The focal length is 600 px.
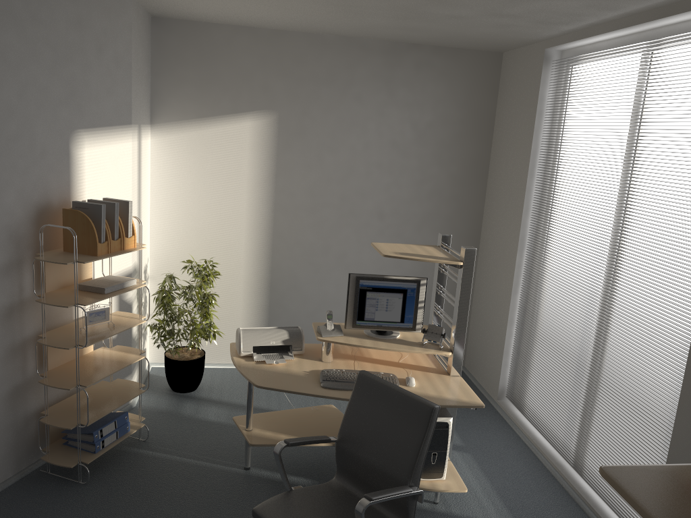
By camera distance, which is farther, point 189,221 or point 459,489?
point 189,221

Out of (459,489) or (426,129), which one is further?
(426,129)

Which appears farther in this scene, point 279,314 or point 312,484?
point 279,314

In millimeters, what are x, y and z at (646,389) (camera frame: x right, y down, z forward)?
(1680, 728, 3336)

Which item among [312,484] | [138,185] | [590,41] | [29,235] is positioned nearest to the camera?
[29,235]

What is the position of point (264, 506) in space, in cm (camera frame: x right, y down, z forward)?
(-36, 110, 267)

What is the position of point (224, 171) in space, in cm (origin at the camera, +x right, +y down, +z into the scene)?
(-104, -75, 515)

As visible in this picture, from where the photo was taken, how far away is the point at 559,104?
4.58 metres

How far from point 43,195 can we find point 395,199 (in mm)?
2936

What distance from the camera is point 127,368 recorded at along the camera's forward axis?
4532mm

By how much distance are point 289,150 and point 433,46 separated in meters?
1.55

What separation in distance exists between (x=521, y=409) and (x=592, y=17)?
2930 mm

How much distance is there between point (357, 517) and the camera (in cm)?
237

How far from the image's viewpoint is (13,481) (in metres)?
3.58

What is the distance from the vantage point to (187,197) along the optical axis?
5153 mm

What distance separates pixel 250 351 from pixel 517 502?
1944mm

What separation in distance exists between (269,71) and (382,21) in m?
1.17

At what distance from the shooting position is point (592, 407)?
3857 millimetres

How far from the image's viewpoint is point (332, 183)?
532 cm

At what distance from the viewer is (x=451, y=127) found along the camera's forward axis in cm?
537

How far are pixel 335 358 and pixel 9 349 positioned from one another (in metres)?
1.94

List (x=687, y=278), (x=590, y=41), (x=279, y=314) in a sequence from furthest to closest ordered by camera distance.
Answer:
(x=279, y=314)
(x=590, y=41)
(x=687, y=278)

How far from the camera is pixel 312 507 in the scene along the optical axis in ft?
8.82
